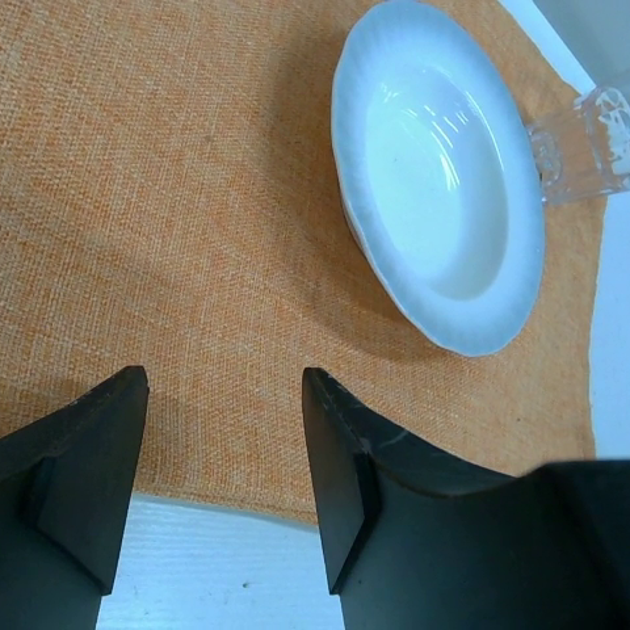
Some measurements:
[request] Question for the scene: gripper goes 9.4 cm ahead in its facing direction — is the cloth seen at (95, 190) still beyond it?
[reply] No
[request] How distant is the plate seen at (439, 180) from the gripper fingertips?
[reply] approx 215 mm
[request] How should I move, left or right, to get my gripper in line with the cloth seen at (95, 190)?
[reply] Going by the photo, left.
